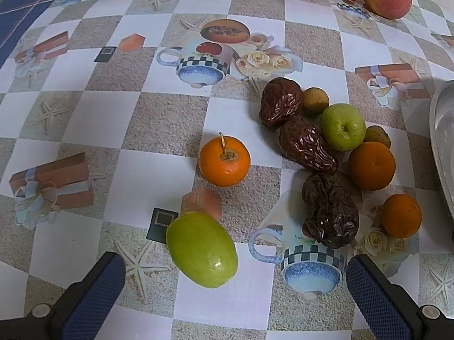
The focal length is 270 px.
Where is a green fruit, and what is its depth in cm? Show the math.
Location: (201, 247)
Edge pixels: (178, 217), (226, 281)
Size in the image = √((226 - 178)² + (281 - 217)²) = 80 px
Actual size ≈ 4.9 cm
Depth = focal length · actual size / size in the image = 270 · 4.9 / 80 = 16.5 cm
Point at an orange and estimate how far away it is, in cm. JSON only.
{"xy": [372, 161], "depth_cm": 18.1}
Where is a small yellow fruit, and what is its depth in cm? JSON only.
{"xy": [316, 101], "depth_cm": 21.2}
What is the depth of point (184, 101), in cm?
22.9
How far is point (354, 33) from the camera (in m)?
0.268
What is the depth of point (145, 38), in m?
0.257
